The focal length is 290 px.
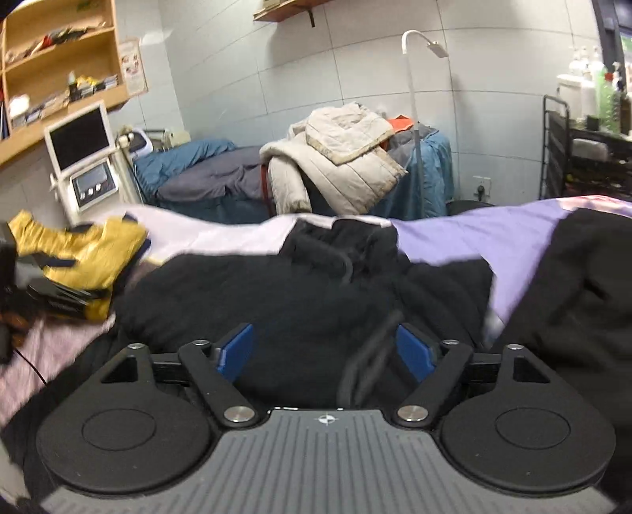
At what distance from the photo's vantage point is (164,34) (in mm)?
1878

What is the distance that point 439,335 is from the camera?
22.4 cm

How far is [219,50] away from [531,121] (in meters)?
2.03

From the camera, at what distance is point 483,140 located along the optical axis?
3.631 ft

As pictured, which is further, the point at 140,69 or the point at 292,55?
the point at 140,69

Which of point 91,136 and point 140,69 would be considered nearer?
point 91,136

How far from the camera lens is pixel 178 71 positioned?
2029 mm

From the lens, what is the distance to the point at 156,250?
2.192ft

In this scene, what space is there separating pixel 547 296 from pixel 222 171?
1.40 metres

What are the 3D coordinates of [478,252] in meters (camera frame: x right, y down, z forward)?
(0.227, -0.008, 0.402)

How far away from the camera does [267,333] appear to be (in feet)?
0.89

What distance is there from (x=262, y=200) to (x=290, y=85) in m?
0.96

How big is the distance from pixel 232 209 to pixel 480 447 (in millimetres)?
1227

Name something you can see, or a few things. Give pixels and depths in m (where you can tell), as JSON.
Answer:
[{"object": "large black fleece jacket", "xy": [300, 301], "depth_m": 0.292}, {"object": "lilac-sheeted bed", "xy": [454, 237], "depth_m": 0.454}, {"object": "wall", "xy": [356, 71], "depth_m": 1.273}, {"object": "shelves", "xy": [59, 51]}, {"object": "beige jacket", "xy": [348, 158], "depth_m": 0.789}]

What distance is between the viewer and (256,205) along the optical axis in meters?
1.07

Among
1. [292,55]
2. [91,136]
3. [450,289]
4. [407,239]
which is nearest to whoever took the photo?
[450,289]

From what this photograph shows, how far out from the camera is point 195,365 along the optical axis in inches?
2.99

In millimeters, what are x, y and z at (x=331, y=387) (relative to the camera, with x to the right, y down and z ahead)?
(4, 104, 221)
